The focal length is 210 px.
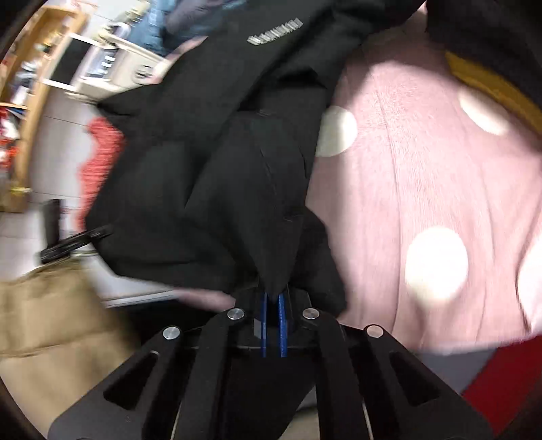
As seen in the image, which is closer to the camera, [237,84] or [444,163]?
[444,163]

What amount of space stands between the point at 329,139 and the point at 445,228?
0.141 meters

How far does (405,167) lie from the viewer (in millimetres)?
154

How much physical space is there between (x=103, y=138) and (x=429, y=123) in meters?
0.814

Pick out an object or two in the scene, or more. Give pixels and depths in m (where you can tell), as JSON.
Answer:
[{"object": "white chest label", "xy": [274, 34]}, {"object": "pink spotted sheet", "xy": [423, 162], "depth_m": 0.144}]

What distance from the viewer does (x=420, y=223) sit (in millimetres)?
144

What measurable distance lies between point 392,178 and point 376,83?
0.363 ft

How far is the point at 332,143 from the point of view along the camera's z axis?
194mm

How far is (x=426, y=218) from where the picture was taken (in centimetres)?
14.1

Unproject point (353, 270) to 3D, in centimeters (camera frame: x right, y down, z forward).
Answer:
(7.5, 4.4, 17.3)

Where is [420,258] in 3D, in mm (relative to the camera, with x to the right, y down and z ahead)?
(127, 31, 140)

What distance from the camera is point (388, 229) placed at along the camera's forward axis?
0.160 m

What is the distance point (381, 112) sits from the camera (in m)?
0.166

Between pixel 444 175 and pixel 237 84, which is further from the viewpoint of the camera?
pixel 237 84

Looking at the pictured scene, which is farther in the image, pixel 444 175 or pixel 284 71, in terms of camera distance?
pixel 284 71

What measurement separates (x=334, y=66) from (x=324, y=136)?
83mm

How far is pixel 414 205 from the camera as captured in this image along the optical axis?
148 mm

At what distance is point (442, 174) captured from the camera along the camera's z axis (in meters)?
0.134
